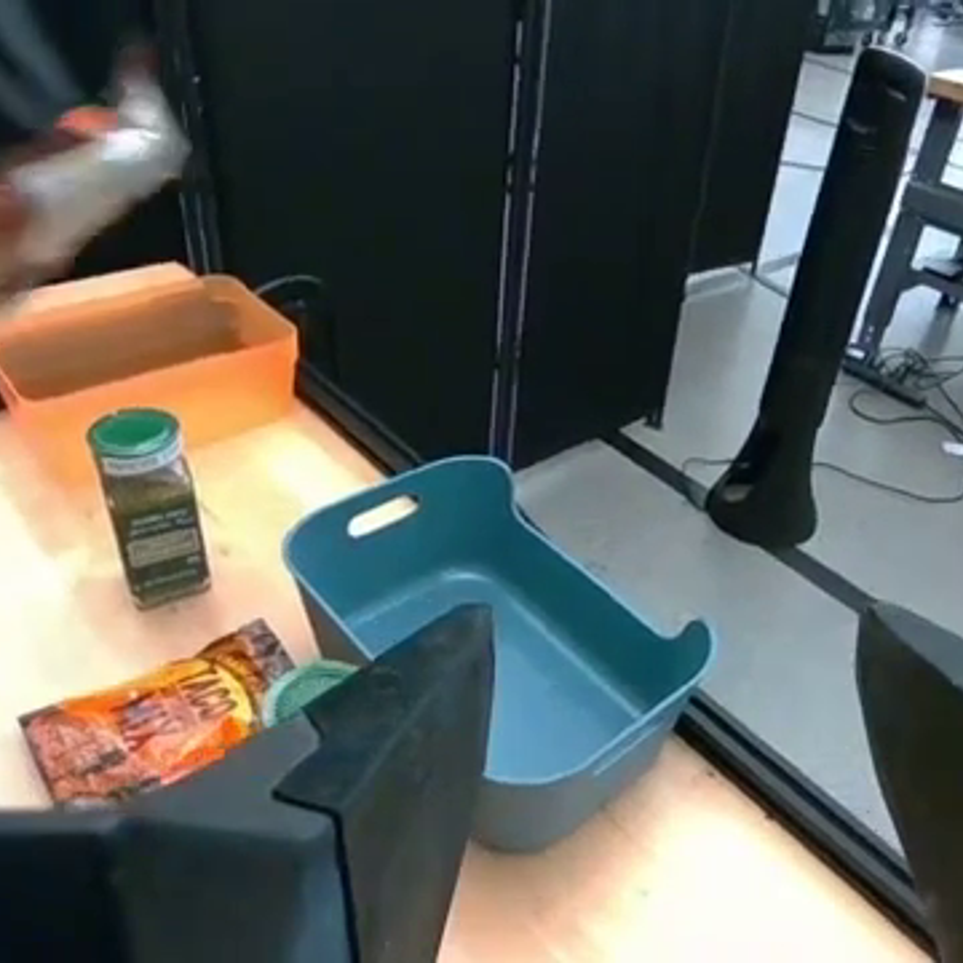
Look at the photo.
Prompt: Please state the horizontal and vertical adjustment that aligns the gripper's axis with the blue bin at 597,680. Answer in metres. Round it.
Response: Left 0.01 metres, down 0.22 metres.

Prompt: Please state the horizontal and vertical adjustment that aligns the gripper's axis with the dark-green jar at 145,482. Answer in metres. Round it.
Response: Left 0.24 metres, down 0.10 metres.

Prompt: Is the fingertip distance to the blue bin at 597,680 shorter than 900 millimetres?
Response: Yes.

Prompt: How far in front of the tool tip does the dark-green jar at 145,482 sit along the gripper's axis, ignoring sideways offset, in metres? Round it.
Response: 0.32 metres.

